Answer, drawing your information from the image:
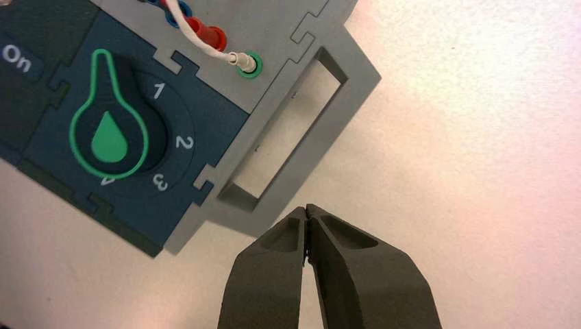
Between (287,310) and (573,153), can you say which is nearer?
(287,310)

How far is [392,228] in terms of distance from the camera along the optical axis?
0.261 meters

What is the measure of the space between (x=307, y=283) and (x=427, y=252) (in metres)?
0.114

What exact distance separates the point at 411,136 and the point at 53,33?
0.252 metres

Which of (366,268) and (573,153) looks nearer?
(366,268)

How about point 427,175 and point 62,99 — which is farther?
point 427,175

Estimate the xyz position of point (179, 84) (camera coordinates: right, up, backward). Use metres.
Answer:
(-0.058, 0.044, -0.158)

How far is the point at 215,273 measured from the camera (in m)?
0.274

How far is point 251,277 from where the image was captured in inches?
2.87

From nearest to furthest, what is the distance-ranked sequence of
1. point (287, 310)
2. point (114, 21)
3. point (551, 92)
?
point (287, 310)
point (114, 21)
point (551, 92)

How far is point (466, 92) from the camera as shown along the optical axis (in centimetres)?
23.7

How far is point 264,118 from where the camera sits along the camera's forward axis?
16.2 cm

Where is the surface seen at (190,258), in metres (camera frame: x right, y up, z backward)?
(-0.089, -0.086, -0.273)

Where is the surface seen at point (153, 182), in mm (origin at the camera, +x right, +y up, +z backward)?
(-78, -10, -171)

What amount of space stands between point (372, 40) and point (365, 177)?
0.112 m

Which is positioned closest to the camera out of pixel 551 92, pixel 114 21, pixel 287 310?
pixel 287 310

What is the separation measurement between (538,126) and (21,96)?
367 mm

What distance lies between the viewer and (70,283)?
0.926 feet

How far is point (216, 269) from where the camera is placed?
27.4 cm

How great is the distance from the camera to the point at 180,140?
6.48 inches

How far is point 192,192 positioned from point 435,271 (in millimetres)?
229

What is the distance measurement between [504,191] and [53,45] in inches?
13.41

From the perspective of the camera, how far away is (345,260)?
0.266ft
